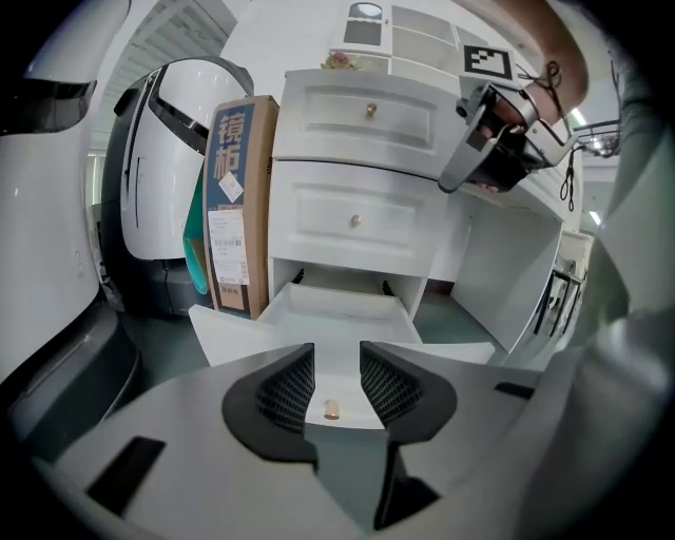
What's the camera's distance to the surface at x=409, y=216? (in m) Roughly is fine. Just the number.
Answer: 0.31
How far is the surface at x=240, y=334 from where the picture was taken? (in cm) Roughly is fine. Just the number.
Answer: 11
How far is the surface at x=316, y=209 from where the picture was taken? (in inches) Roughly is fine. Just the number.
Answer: 13
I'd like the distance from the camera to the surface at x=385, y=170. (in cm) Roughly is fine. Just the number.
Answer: 28
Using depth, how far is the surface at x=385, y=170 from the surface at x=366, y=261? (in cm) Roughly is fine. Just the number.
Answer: 20
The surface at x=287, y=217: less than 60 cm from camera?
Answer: yes
